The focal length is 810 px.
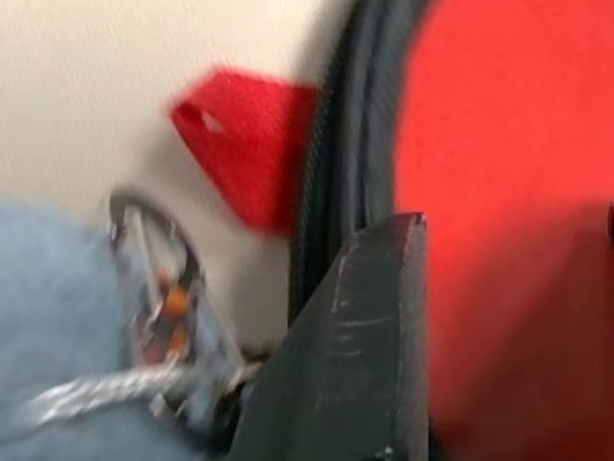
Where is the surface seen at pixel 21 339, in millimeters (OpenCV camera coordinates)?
(-30, 11, 94)

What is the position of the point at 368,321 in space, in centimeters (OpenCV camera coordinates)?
(0.6, 0.8, 7.5)

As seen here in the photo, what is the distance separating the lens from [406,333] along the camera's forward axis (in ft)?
0.246

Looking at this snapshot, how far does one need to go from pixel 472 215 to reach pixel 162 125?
48 mm

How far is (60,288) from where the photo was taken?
0.102m

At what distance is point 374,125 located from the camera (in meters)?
0.111

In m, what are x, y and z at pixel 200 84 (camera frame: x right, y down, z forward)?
(-0.015, -0.022, 0.122)

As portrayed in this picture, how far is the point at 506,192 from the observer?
0.359 feet

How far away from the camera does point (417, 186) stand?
0.364 ft

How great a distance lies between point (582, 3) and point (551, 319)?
51 millimetres

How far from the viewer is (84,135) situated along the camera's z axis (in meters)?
0.123

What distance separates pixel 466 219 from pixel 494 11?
3.4 centimetres

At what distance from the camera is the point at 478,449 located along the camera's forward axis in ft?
0.320

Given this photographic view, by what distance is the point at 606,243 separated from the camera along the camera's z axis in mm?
105

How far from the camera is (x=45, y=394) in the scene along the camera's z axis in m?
0.090

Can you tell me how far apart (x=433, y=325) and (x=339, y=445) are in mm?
42
